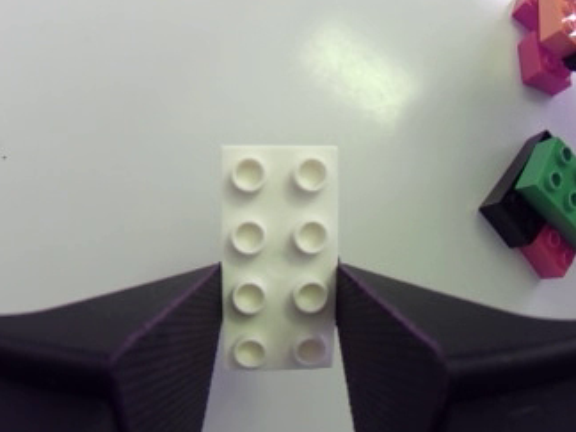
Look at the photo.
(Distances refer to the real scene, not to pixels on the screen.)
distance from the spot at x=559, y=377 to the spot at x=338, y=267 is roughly 2.8 in
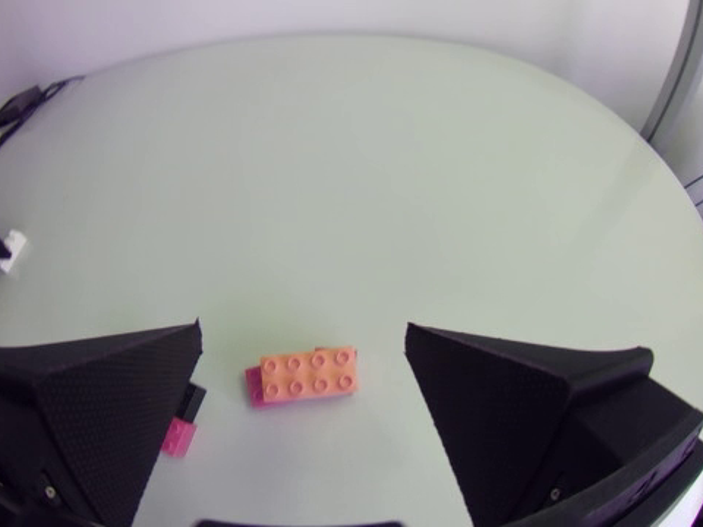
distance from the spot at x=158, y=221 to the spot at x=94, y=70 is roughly 31.1 in
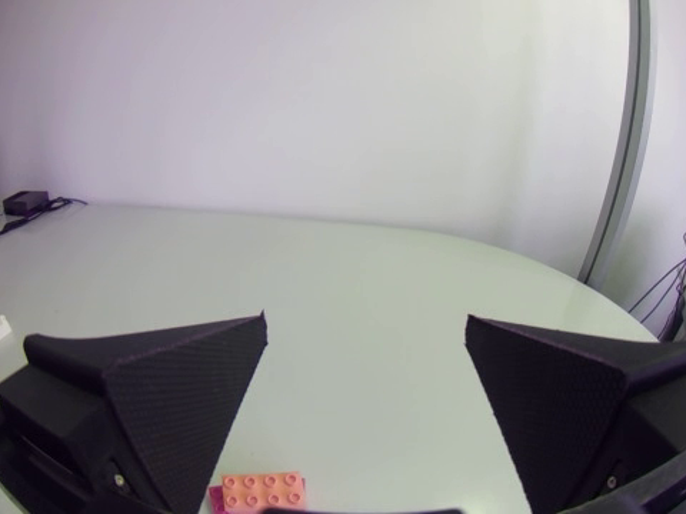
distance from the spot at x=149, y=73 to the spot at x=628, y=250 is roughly 60.9 in
